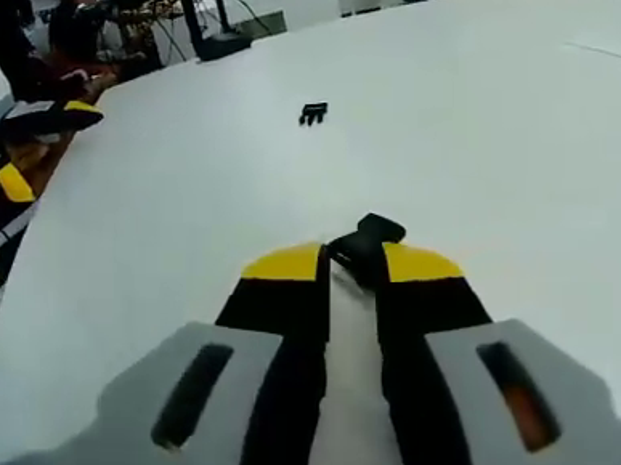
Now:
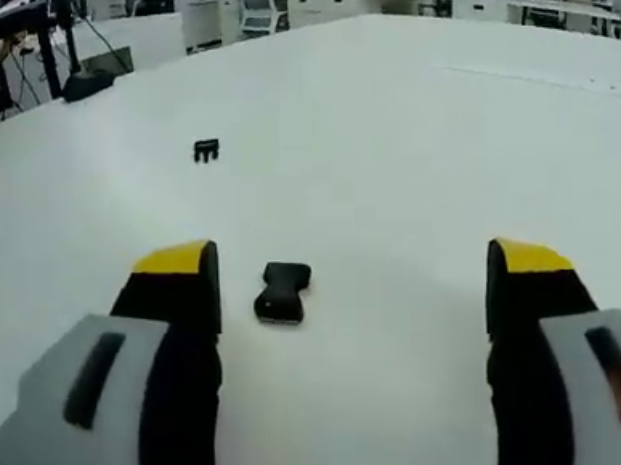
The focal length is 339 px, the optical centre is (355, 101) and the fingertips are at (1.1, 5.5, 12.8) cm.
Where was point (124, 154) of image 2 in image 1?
[238, 113]
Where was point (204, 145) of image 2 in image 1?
[312, 108]
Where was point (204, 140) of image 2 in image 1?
[313, 103]
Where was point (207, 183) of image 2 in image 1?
[311, 145]
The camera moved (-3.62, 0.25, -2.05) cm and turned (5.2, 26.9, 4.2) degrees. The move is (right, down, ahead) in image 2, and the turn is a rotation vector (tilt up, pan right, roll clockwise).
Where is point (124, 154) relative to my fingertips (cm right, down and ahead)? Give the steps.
In image 1: (238, 113)
Lens distortion: too large to triangulate
Depth by eye ≈ 24.1 cm
Right of the camera ≈ -20.0 cm
Down from the camera ≈ 4.6 cm
From the fingertips = (right, down, depth) − fingertips = (-20.0, 4.6, 24.1) − (1.1, 5.5, 12.8) = (-21.1, -0.9, 11.3) cm
Between the fingers? no
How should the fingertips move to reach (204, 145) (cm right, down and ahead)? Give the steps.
In image 1: (312, 108)
Lens distortion: too large to triangulate
Depth by eye ≈ 24.6 cm
Right of the camera ≈ -11.9 cm
Down from the camera ≈ 3.4 cm
From the fingertips = (right, down, depth) − fingertips = (-11.9, 3.4, 24.6) − (1.1, 5.5, 12.8) = (-13.0, -2.1, 11.8) cm
Between the fingers? no
